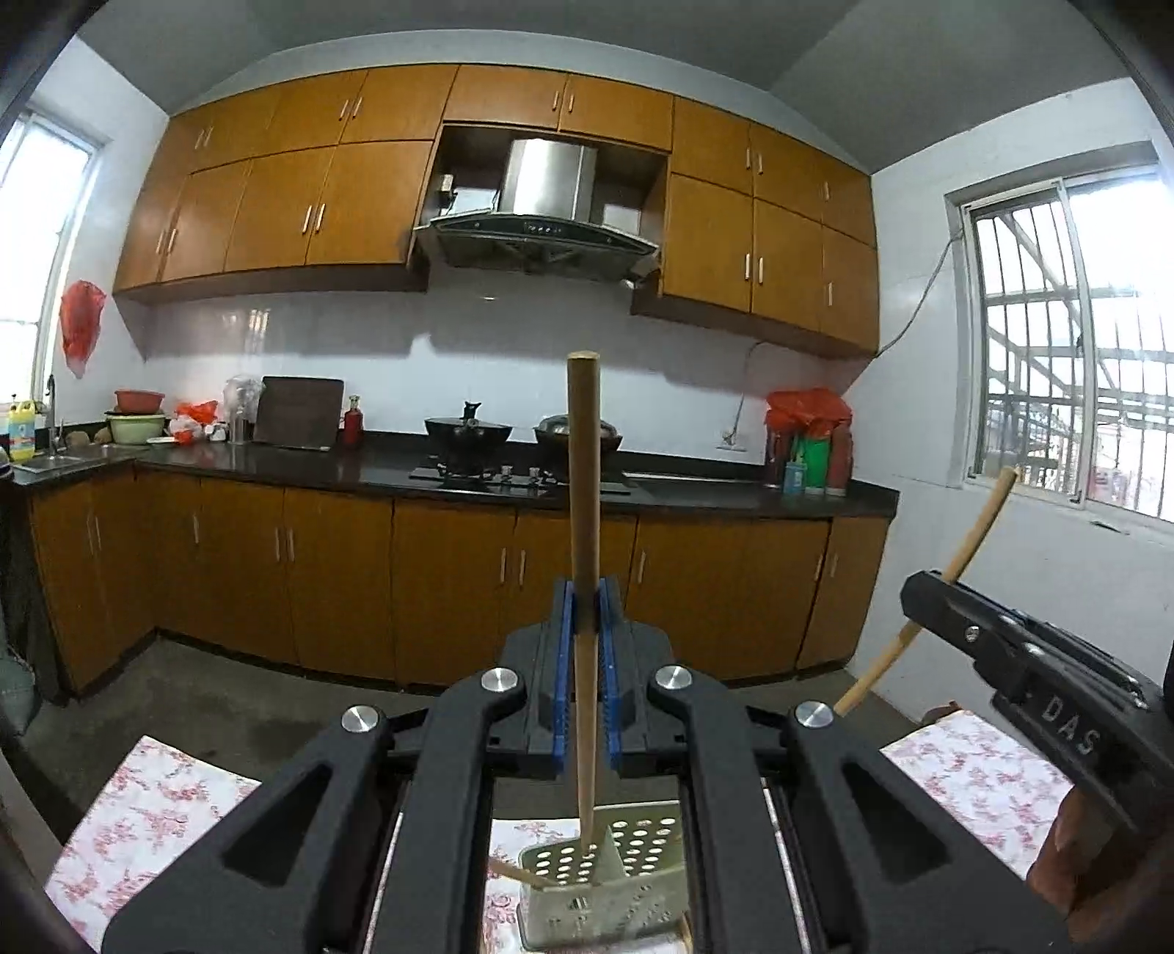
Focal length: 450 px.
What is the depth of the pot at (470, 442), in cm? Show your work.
Actual size ≈ 22.9 cm
Edges: (440, 418), (493, 457)
Size in the image = √((493 − 440)² + (457 − 418)²) = 66 px
Depth = focal length × actual size ÷ size in the image = 450 × 22.9 ÷ 66 = 156.1 cm
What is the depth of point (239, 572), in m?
1.212
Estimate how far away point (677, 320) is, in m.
1.928
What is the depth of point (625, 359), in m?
1.945
